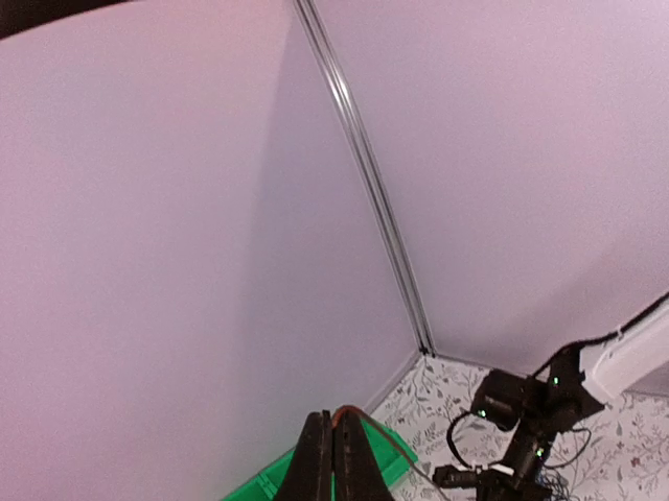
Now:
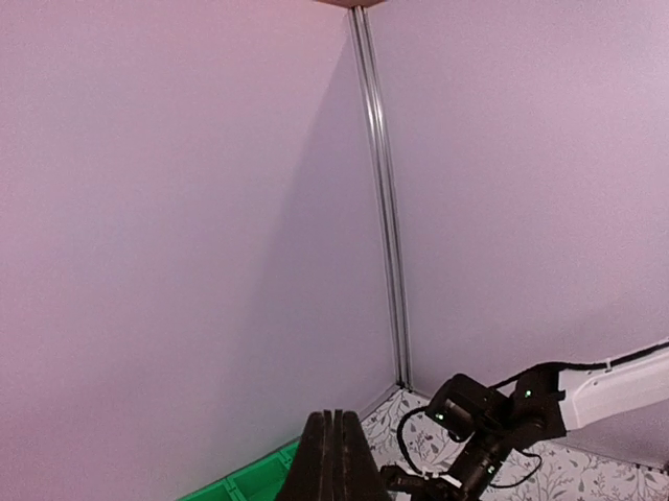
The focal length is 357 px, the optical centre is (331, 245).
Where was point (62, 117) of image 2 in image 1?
[24, 163]
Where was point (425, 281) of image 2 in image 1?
[425, 242]
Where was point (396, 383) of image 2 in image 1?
[418, 349]
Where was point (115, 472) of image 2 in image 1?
[149, 486]
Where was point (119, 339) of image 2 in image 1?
[124, 359]
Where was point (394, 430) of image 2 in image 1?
[421, 399]
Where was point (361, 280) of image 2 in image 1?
[358, 253]
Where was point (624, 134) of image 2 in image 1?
[594, 49]
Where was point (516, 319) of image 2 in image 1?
[523, 265]
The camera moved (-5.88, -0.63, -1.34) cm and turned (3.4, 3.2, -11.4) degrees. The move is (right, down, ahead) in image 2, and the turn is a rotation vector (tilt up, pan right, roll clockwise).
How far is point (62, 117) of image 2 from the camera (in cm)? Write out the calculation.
Match in image 1: (24, 163)
Lens distortion: too large to triangulate
Depth ≈ 35.0 cm
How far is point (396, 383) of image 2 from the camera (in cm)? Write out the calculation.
Match in image 1: (418, 349)
Lens distortion: too large to triangulate
Depth ≈ 91.7 cm
